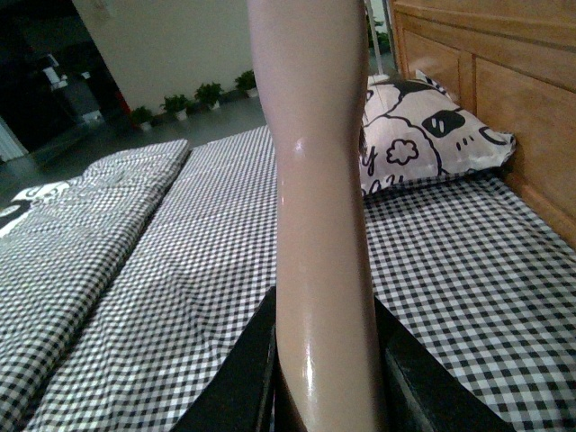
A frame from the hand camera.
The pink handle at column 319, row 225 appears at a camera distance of 0.087 meters.
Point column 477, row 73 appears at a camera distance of 0.805 meters.
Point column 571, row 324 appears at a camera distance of 0.486 meters.
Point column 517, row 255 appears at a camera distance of 0.608 meters.
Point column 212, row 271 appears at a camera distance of 0.842 meters.
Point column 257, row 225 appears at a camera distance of 0.951 meters.
